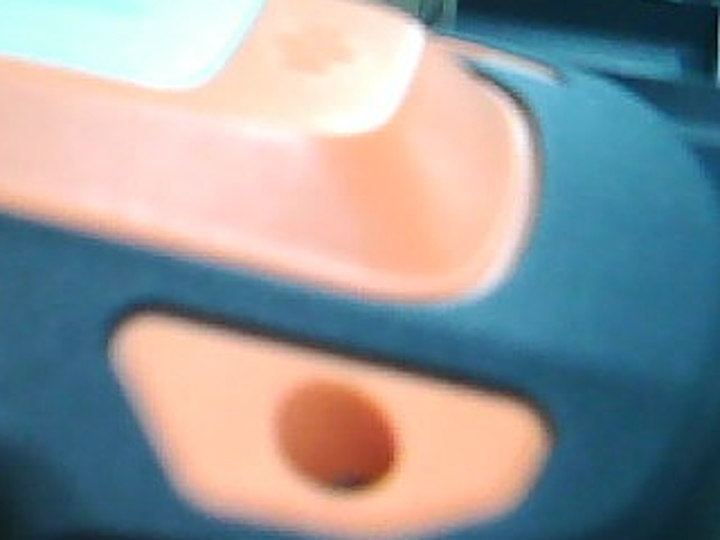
Question: Give the 3D distance separating the surface at (331,127) and the black pistol-shaped scanner gun at (219,383). Use centimetres.
Answer: 1.7 centimetres

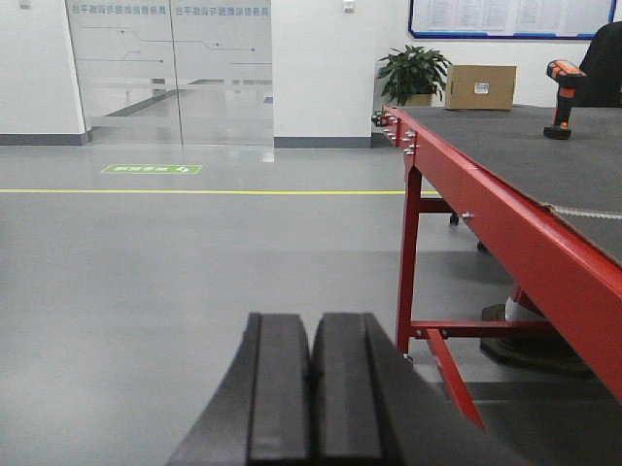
Question: Give the 3D distance separating the potted plant at (414,73) and the red table at (505,228). Use centimetres.
Answer: 377.2 centimetres

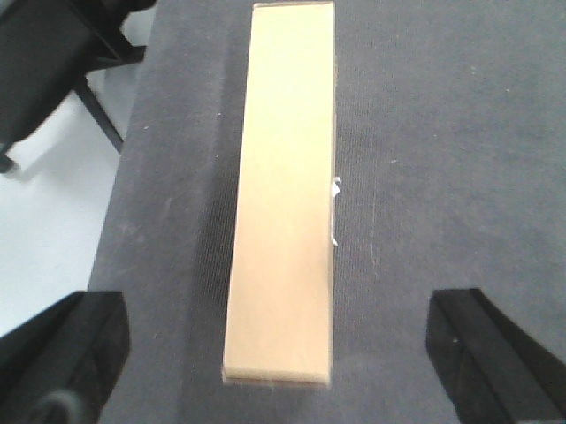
Question: Give the 3D distance separating the bench at (424,133) and the surface at (499,72). Use centimetres.
Answer: 9.1 centimetres

